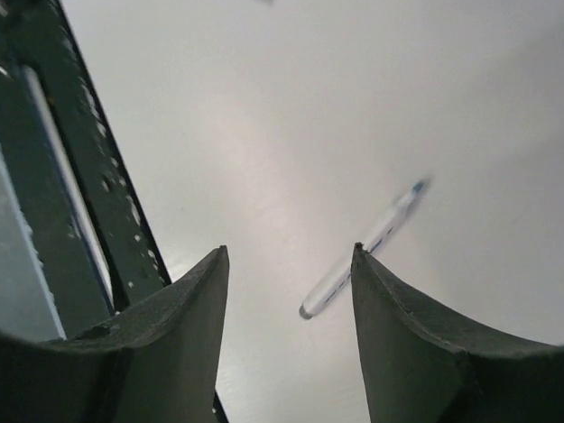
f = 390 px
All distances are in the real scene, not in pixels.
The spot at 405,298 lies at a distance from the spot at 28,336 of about 390 millimeters.
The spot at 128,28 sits 310 millimeters from the camera.
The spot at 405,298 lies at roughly 95 millimeters from the camera.
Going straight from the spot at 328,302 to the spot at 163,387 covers 191 millimeters.
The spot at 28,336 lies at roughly 365 millimeters from the camera.
